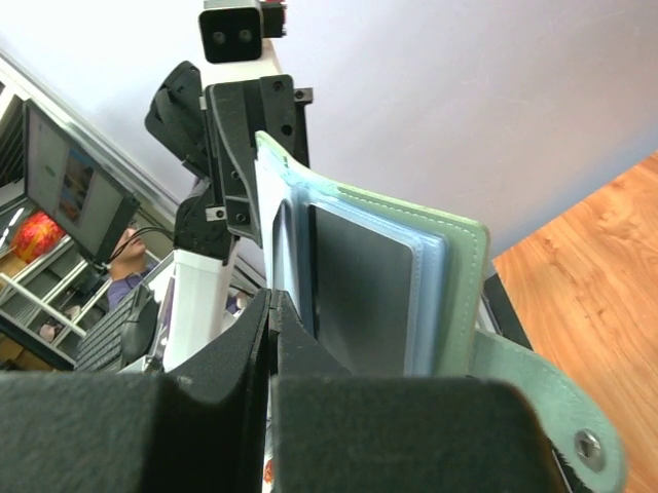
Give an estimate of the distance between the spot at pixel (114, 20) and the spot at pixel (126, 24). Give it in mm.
About 20mm
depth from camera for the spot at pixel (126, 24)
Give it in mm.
About 644mm
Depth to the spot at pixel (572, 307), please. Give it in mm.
About 575mm
